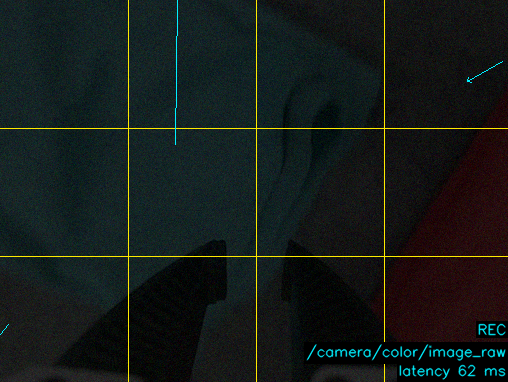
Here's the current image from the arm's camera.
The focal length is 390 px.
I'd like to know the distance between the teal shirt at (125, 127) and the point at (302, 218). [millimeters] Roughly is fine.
103 millimetres
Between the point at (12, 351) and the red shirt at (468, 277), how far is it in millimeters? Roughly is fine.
254 millimetres
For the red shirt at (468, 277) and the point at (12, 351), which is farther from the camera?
the point at (12, 351)
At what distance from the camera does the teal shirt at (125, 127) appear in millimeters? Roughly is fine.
198 millimetres
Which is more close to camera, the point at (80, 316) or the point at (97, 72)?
the point at (97, 72)
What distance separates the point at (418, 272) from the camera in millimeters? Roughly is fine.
199 millimetres
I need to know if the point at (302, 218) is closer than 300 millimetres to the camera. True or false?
true
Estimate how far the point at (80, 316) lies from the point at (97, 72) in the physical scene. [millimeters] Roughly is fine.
134 millimetres
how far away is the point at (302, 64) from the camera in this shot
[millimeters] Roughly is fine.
187 millimetres
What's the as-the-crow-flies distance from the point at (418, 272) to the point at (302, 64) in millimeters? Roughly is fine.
118 millimetres
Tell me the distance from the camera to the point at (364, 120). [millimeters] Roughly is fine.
199 millimetres
